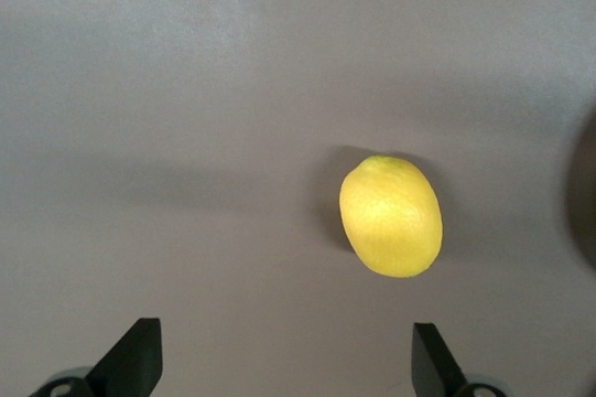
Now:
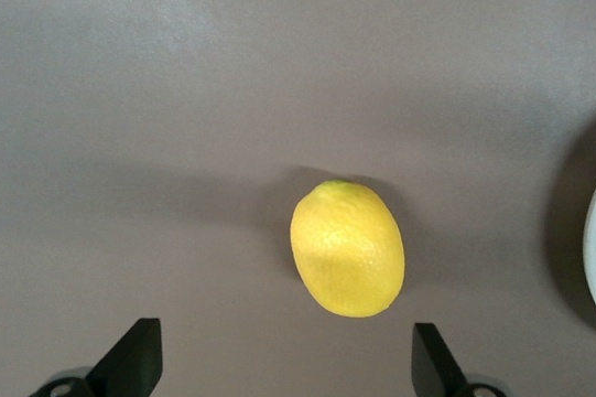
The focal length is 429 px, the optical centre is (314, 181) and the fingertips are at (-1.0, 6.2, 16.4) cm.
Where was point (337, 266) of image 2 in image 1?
[386, 229]
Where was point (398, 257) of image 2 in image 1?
[437, 221]
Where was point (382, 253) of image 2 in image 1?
[425, 216]
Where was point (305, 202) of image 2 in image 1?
[353, 175]
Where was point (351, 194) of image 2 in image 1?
[395, 166]
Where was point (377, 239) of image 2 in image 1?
[420, 205]
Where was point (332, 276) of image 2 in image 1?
[381, 238]
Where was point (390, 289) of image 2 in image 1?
[431, 250]
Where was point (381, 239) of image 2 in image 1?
[424, 205]
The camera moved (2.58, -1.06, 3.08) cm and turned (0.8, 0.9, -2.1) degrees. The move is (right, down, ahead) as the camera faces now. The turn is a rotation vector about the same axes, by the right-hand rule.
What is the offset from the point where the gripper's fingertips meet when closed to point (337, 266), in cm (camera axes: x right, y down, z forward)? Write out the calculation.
In image 1: (386, 229)
Lens distortion: small
With the camera's turn undone = (386, 229) rotated by (-0.8, -0.9, 2.1) degrees = (377, 237)
Shift in x = 377 - 337 = 40 px
Pixels from centre = 377 - 314 = 63 px
Depth = (focal length × move right - pixels from centre × move ahead) / shift = (429 × 2.58 - 63 × 3.08) / 40 = (1106.82 - 194.04) / 40 = 912.78 / 40 = 22.8 cm
Right of the camera = (x - centre x) × depth / focal length = (337 - 314) × 22.8 / 429 = 1.2 cm
Down from the camera = (y - centre y) × depth / focal length = (266 - 181) × 22.8 / 429 = 4.5 cm
Offset = (right, down, depth) - fingertips = (1.2, 4.5, 22.8) - (-1.0, 6.2, 16.4) = (2.2, -1.7, 6.4) cm
Would closing now pinch that exact spot? no
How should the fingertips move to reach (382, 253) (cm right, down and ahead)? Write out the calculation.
In image 1: (425, 216)
Lens distortion: small
With the camera's turn undone = (425, 216) rotated by (-0.8, -0.9, 2.1) degrees = (417, 226)
Shift in x = 417 - 382 = 35 px
Pixels from centre = 417 - 314 = 103 px
Depth = (focal length × move right - pixels from centre × move ahead) / shift = (429 × 2.58 - 103 × 3.08) / 35 = (1106.82 - 317.24) / 35 = 789.58 / 35 = 22.6 cm
Right of the camera = (x - centre x) × depth / focal length = (382 - 314) × 22.6 / 429 = 3.6 cm
Down from the camera = (y - centre y) × depth / focal length = (253 - 181) × 22.6 / 429 = 3.8 cm
Offset = (right, down, depth) - fingertips = (3.6, 3.8, 22.6) - (-1.0, 6.2, 16.4) = (4.6, -2.4, 6.2) cm
Would closing now pinch that exact spot? no
